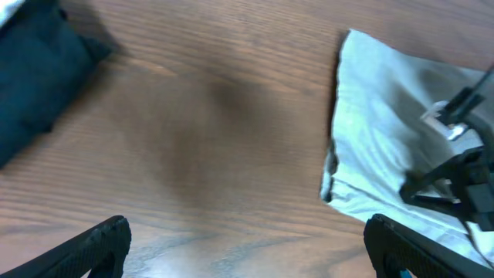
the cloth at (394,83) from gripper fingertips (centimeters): 37.3
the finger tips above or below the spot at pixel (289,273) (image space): above
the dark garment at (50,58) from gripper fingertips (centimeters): 22.0
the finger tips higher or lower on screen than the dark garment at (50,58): lower
